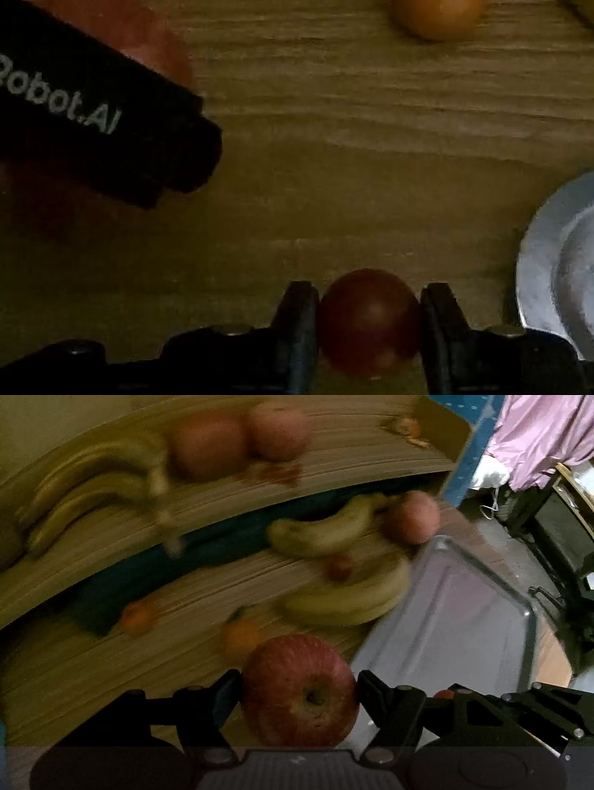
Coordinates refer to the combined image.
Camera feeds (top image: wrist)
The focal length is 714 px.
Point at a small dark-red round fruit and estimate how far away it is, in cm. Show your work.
Pixel: (368, 324)
Endpoints: (368, 268), (368, 378)
Apparent size = 378 - 268 = 110 px
Actual size ~ 2.2 cm
Distance from the camera = focal length * actual size / apparent size = 714 * 2.2 / 110 = 14.3 cm
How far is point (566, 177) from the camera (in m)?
0.206
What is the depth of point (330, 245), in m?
0.194
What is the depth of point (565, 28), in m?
0.240
